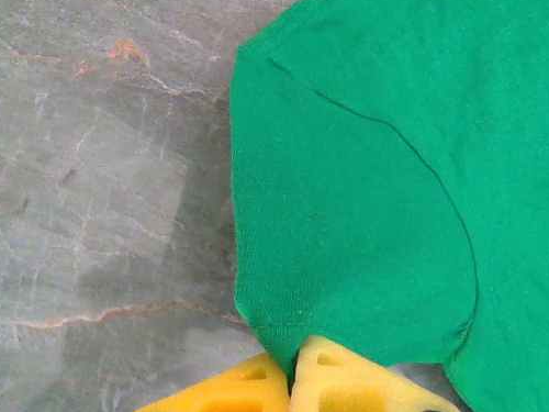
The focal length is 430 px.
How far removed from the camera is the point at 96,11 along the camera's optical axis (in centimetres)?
22.6

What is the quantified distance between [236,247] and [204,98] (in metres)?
0.084

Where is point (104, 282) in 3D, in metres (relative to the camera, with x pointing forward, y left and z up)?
(0.207, 0.081, -0.037)

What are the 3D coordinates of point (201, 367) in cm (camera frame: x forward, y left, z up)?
(21.5, 3.6, -8.0)

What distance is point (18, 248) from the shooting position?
0.197 metres

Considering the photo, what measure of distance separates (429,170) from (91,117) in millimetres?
175

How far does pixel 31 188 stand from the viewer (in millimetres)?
203

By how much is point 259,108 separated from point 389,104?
2.80 inches

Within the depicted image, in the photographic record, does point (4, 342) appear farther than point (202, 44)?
No

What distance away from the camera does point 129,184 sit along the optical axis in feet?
0.713

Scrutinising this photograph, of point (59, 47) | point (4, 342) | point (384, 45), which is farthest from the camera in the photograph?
point (384, 45)

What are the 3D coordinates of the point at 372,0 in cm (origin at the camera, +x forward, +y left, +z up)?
(23.9, -5.5, 11.5)

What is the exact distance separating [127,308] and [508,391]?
189mm

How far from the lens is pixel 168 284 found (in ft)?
0.708

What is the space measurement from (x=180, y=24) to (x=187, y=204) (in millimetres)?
101

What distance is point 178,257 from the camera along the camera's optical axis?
21.9 cm

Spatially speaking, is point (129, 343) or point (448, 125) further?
point (448, 125)

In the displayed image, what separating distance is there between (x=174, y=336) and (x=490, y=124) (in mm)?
198

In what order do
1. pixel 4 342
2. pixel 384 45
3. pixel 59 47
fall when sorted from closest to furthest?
pixel 4 342
pixel 59 47
pixel 384 45

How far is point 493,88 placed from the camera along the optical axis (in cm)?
23.2

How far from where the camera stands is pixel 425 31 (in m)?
0.239

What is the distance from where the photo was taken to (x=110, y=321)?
0.205m

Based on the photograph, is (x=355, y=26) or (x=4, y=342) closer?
(x=4, y=342)
